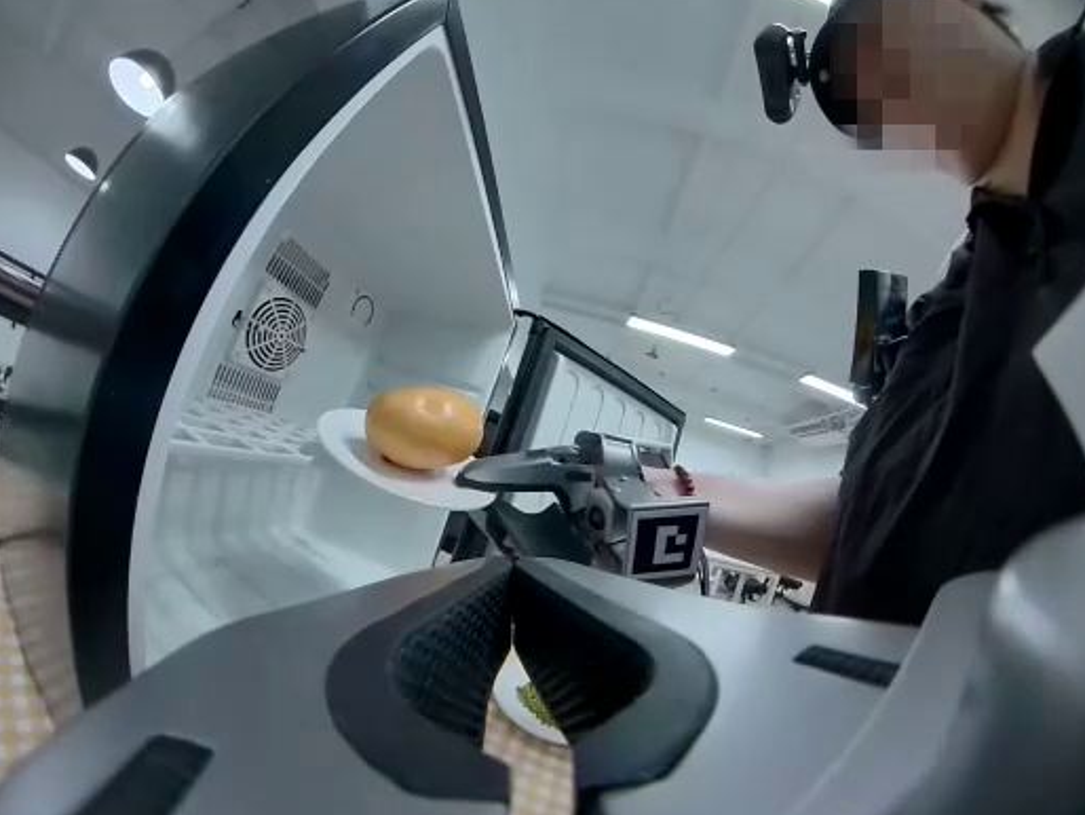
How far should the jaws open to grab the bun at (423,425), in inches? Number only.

3.5

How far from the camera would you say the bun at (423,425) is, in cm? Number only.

22.6

